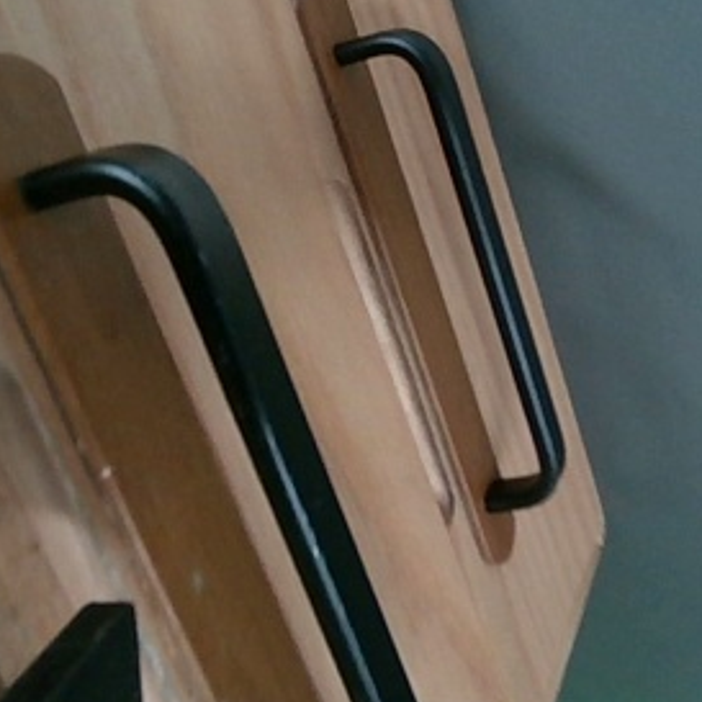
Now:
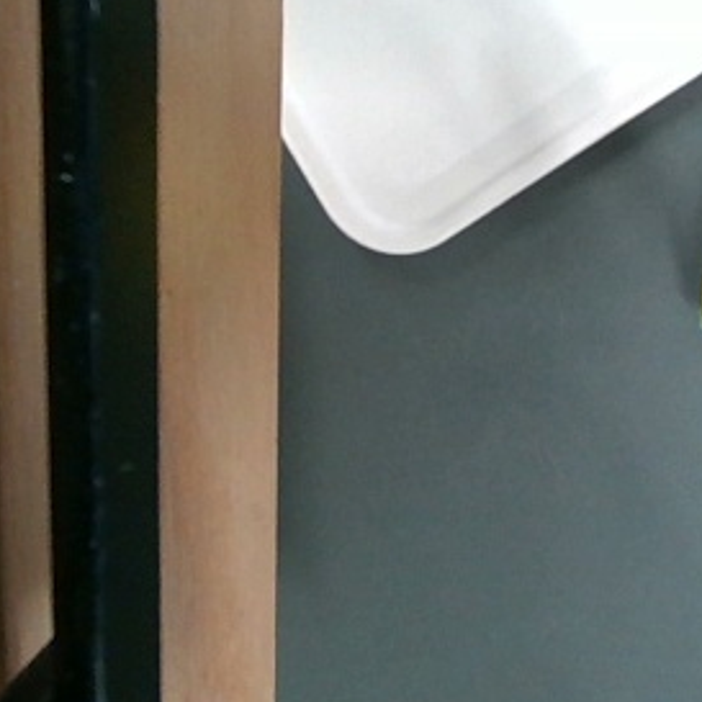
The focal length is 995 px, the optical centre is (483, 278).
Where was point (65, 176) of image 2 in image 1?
moved
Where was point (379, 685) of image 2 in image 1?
out of view
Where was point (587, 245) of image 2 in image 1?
out of view
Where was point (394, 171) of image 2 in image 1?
out of view
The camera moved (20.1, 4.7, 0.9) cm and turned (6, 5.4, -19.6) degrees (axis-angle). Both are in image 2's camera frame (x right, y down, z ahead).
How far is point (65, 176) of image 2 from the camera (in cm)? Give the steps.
In image 1: it moved, so can't triangulate
Estimated depth: about 10.2 cm
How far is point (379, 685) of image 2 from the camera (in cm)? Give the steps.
In image 1: out of view, so can't triangulate
Estimated depth: about 41.5 cm
